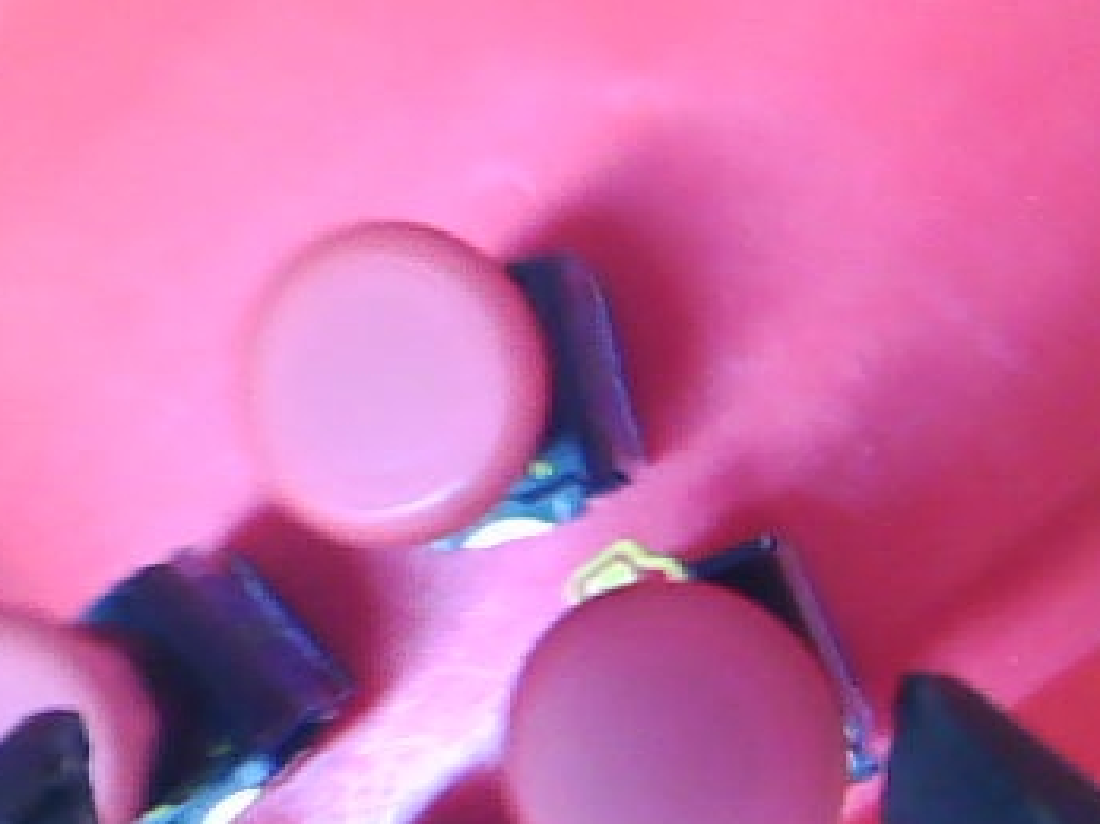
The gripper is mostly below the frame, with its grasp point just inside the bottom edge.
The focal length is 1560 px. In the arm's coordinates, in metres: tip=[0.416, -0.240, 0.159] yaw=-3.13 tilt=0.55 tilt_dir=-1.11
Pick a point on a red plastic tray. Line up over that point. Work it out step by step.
Red plastic tray: pixel (987, 58)
Where the gripper would land: (647, 744)
Error right in the image ≈ 0.044 m
Error up in the image ≈ 0.095 m
Image right, in the arm's axes = (cos(yaw), sin(yaw)) = (cos(-3.13), sin(-3.13)) = (-1.000, -0.012)
Image up, in the arm's axes = (-sin(yaw), cos(yaw)) = (0.012, -1.000)
Move = error right × image right + error up × image up = 0.044 × (-1.000, -0.012) + 0.095 × (0.012, -1.000) = (-0.043, -0.096) m
Target = tip + move = (0.416, -0.240) + (-0.043, -0.096) = (0.373, -0.336) m
Length of the move = √((-0.043)² + (-0.096)²) = 0.105 m
Already lined up (within 0.02 m)? 0.105 ≥ 0.02, so no
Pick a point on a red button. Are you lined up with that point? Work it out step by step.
Red button: pixel (397, 369)
Where the gripper would land: (647, 744)
Error right in the image ≈ -0.026 m
Error up in the image ≈ 0.042 m
Image right, in the arm's axes = (cos(yaw), sin(yaw)) = (cos(-3.13), sin(-3.13)) = (-1.000, -0.012)
Image up, in the arm's axes = (-sin(yaw), cos(yaw)) = (0.012, -1.000)
Move = error right × image right + error up × image up = -0.026 × (-1.000, -0.012) + 0.042 × (0.012, -1.000) = (0.027, -0.042) m
Target = tip + move = (0.416, -0.240) + (0.027, -0.042) = (0.443, -0.282) m
Length of the move = √(0.027² + (-0.042)²) = 0.050 m
Lined up (within 0.02 m)? 0.050 ≥ 0.02, so no
